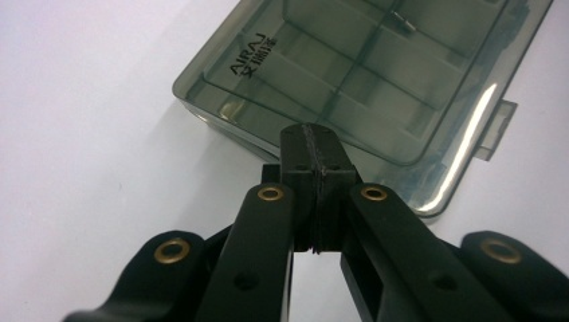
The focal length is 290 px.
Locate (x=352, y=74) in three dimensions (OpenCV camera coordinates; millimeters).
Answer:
(47, -61, 203)

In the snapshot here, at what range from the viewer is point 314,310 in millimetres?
171

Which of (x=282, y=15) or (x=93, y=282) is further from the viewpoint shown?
(x=282, y=15)

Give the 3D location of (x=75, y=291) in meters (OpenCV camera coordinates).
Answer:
(-0.122, 0.076, 0.169)

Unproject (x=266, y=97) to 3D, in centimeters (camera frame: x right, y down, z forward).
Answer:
(-1.2, -4.3, 19.7)

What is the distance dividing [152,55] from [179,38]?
0.02m

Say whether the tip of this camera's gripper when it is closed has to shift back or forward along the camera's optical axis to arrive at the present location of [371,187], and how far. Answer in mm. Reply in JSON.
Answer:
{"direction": "back", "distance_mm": 30}

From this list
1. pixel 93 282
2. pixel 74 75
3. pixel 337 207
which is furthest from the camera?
pixel 74 75

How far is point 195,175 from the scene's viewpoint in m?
0.19

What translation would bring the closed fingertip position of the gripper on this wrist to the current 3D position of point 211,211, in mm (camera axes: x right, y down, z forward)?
(-55, 29, 70)

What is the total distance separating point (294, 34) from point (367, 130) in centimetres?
8.6

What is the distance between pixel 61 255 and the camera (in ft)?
0.57

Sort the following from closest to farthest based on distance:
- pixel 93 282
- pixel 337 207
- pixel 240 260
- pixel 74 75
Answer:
pixel 240 260
pixel 337 207
pixel 93 282
pixel 74 75

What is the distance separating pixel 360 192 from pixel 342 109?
0.416 feet

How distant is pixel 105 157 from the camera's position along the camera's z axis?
7.35 inches

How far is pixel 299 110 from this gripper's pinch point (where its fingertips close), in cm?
9.1

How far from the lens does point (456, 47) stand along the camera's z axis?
0.21m

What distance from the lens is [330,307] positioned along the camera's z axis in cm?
17.1

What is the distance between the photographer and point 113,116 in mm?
193

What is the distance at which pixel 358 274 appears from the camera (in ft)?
0.25

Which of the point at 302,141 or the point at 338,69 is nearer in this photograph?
the point at 302,141

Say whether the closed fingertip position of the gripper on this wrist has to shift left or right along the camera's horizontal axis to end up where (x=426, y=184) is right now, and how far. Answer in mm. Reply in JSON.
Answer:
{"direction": "right", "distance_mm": 66}

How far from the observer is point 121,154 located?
18.7 centimetres

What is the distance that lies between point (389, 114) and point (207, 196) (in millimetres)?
132

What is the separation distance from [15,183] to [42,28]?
110 mm

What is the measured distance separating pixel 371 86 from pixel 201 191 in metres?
0.13

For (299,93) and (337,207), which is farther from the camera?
(299,93)
